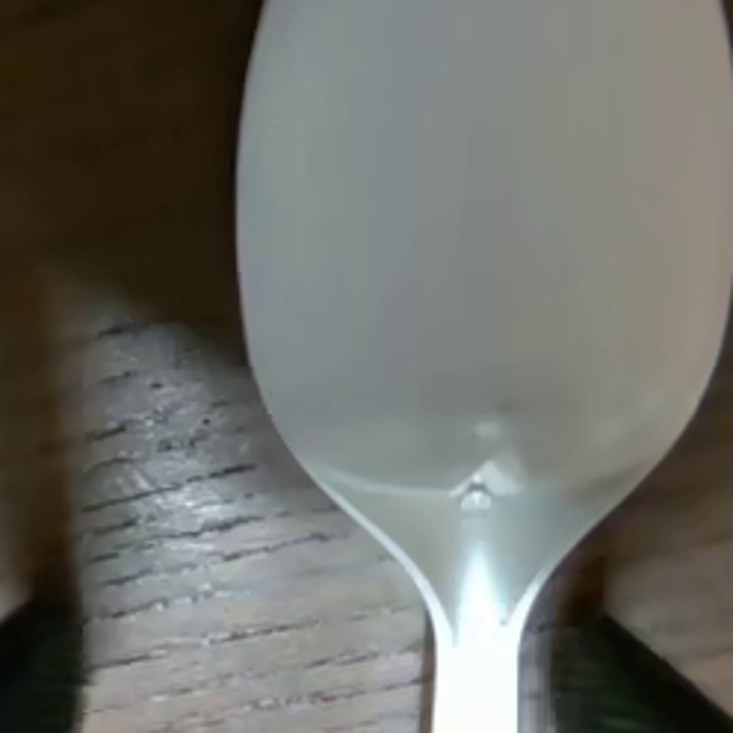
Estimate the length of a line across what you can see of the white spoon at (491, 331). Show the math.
Actual size ≈ 3.6 cm
Edges: (246, 331), (719, 331)
Size in the image = 719 - 246 = 473 px
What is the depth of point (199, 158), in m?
0.073
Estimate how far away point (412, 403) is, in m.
0.074
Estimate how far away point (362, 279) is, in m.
0.071
